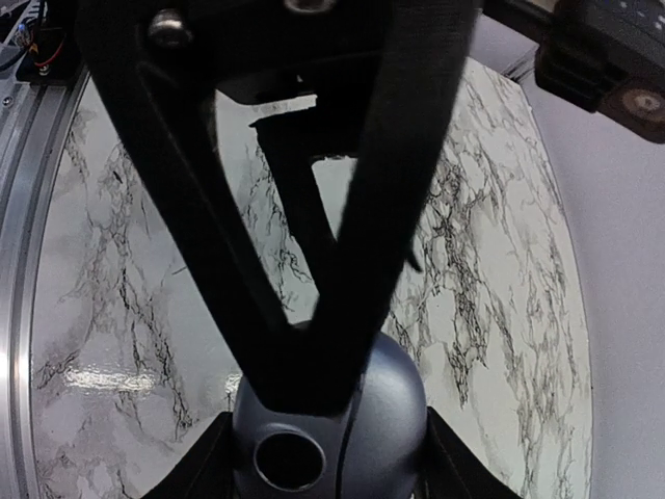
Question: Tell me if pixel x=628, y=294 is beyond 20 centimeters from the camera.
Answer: yes

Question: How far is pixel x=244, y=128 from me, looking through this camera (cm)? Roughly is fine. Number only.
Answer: 32

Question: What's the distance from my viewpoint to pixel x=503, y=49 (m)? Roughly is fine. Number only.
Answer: 0.60

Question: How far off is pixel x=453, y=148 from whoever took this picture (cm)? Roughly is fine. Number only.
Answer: 44

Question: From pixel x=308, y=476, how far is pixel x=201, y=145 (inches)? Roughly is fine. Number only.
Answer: 3

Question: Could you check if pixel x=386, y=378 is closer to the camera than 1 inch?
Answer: no

